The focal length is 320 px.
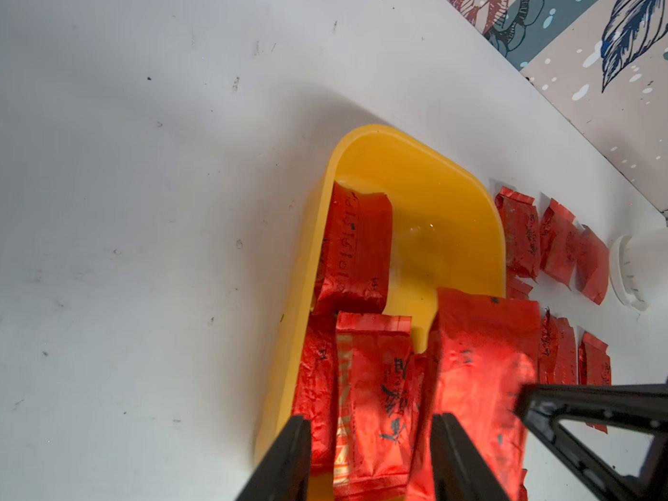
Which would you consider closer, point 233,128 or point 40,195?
point 40,195

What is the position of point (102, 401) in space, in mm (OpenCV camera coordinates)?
(-116, 72, 183)

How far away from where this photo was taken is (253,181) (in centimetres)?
23.6

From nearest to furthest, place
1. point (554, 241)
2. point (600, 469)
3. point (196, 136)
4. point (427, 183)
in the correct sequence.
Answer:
point (600, 469) → point (196, 136) → point (427, 183) → point (554, 241)

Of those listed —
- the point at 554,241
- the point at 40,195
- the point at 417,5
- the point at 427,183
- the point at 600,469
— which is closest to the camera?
the point at 600,469

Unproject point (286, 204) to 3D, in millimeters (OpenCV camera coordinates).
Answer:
(-33, -32, 244)

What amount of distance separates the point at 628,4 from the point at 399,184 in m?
0.430

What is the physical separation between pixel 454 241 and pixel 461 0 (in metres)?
0.340

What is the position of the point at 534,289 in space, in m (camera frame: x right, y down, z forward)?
(0.245, 0.045, 0.366)

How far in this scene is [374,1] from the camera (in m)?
0.322

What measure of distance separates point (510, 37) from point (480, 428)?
0.511 meters

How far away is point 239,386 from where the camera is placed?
0.692 feet

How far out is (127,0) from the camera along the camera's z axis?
0.722ft

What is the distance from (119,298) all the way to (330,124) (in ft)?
0.613

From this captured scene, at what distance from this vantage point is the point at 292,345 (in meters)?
0.165

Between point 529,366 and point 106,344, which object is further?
point 106,344

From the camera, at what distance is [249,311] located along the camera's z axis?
0.220 m

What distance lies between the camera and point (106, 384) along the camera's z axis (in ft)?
0.606

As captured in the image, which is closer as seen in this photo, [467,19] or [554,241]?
[554,241]

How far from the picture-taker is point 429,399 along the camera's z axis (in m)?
0.149

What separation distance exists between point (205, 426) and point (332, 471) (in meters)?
0.083

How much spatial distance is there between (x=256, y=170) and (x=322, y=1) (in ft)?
0.564

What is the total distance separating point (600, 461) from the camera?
0.136 m
